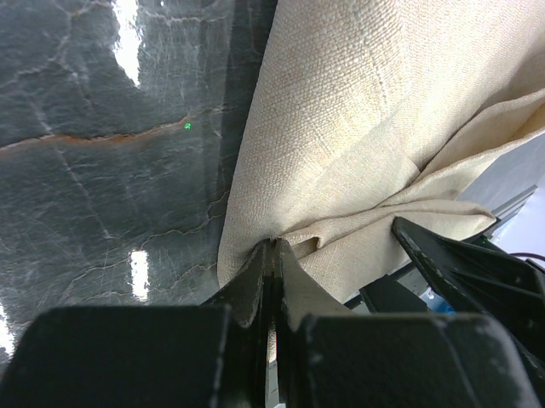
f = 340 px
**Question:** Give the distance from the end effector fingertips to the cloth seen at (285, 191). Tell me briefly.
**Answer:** My estimate: 1.4 in.

